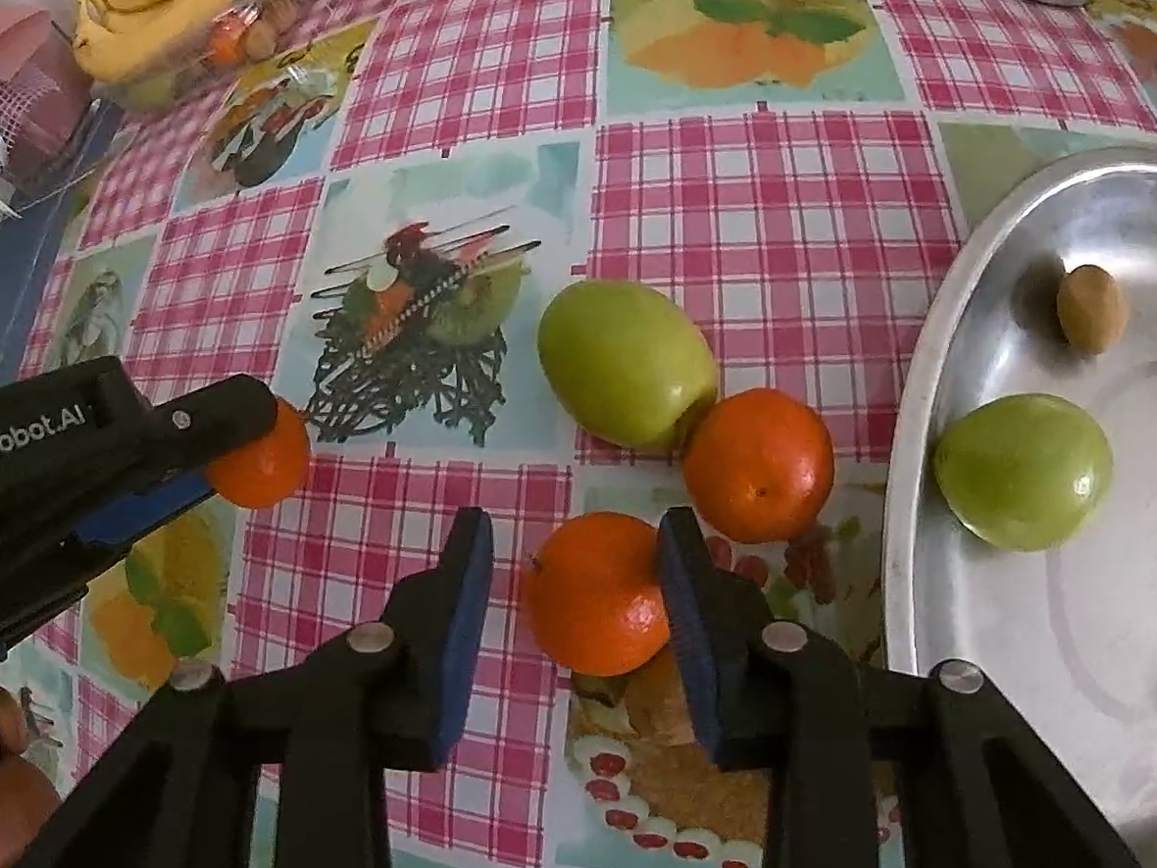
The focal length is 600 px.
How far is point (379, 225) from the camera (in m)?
0.23
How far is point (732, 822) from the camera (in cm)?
12.3
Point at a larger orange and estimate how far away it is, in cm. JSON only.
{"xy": [591, 588], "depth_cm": 11.7}
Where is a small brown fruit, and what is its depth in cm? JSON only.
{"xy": [1087, 319], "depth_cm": 12.5}
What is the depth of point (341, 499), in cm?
18.9
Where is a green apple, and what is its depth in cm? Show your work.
Pixel: (624, 358)
Endpoints: (558, 294), (690, 426)
Apparent size = √((690 - 558)² + (426 - 294)²) = 187 px
True size ≈ 4.8 cm
Depth = focal length · true size / apparent size = 600 · 4.8 / 187 = 15.4 cm
